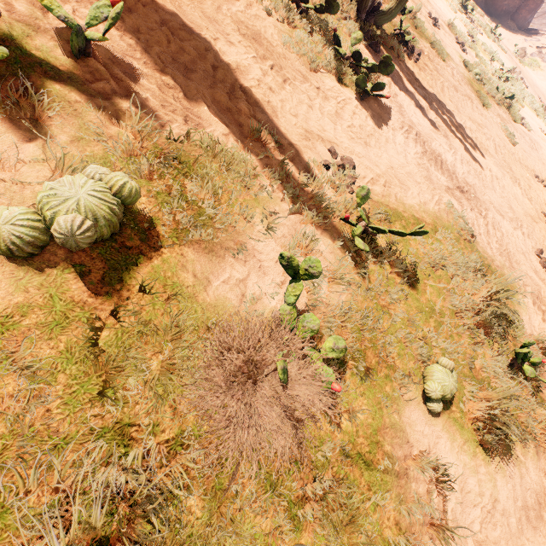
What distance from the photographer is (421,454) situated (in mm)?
2086

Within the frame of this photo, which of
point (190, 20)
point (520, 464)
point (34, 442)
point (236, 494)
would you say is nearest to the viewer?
point (34, 442)

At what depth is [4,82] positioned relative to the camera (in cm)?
159

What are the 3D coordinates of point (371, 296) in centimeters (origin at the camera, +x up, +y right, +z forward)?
(-22, 90, 250)

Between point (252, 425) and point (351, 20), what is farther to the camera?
point (351, 20)

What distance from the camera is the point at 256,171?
241cm

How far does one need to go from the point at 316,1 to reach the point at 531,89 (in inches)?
720

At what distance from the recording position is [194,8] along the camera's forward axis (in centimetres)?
297

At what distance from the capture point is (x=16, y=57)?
5.50 ft

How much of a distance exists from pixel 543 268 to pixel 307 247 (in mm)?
5402

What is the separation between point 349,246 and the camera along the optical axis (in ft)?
8.75

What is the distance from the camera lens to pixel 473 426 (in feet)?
8.14

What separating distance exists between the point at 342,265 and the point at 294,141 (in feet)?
4.80

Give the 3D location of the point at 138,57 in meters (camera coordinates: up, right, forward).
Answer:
(1.80, -1.12, 2.29)

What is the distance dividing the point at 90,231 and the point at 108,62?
168 centimetres

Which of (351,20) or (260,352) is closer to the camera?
(260,352)

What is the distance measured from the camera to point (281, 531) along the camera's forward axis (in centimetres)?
147

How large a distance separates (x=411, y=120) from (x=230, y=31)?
3361 mm

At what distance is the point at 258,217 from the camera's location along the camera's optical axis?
224cm

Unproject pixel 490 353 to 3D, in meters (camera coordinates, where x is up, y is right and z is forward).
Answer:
(-0.89, 2.40, 3.02)

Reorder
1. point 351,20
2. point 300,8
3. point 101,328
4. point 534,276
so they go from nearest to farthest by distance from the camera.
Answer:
1. point 101,328
2. point 300,8
3. point 534,276
4. point 351,20

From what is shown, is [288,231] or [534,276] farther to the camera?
[534,276]

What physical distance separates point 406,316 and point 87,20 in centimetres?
345
